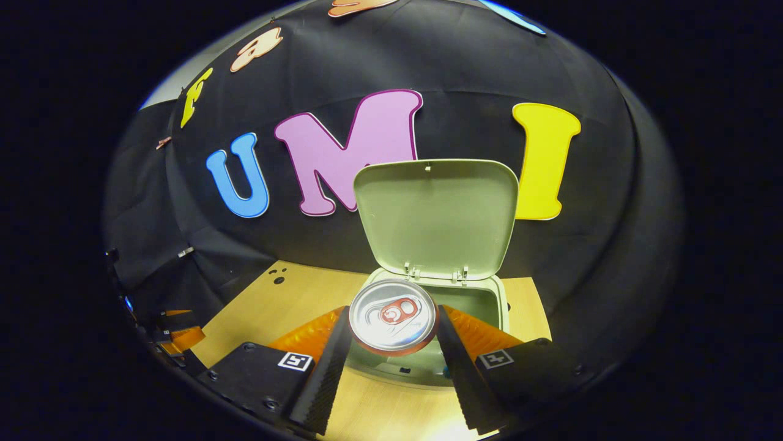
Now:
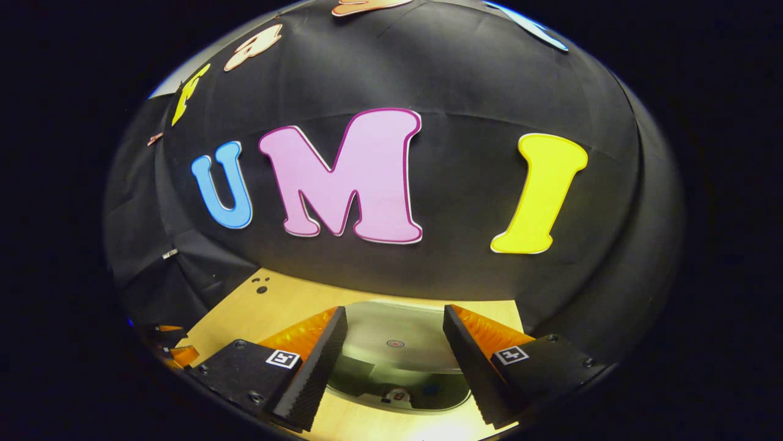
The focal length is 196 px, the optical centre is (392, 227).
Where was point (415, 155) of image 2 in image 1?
[420, 128]
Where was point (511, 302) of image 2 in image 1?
[528, 280]
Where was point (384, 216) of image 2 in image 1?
hidden
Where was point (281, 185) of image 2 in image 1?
[297, 168]
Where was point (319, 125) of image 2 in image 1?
[330, 110]
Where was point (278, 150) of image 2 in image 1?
[293, 136]
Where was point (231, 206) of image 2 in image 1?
[248, 195]
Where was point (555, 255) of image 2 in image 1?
[566, 225]
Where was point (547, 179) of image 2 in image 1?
[546, 144]
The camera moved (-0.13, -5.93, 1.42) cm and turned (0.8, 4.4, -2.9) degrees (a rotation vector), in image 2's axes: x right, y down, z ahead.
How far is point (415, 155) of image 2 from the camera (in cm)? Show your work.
Match in image 1: (420, 128)
Lens distortion: too large to triangulate
Depth by eye ≈ 30.2 cm
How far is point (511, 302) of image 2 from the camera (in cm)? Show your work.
Match in image 1: (528, 280)
Lens distortion: too large to triangulate
Depth by eye ≈ 52.9 cm
